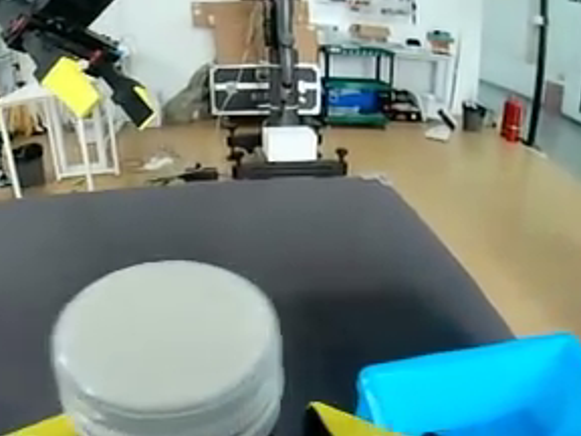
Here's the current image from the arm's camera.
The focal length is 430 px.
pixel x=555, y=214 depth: 2.4 metres
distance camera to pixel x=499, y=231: 2.2 metres
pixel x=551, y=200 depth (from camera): 2.6 metres
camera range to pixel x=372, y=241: 0.5 metres
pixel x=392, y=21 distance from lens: 4.1 metres
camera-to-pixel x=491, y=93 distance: 4.4 metres
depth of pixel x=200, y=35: 3.8 metres
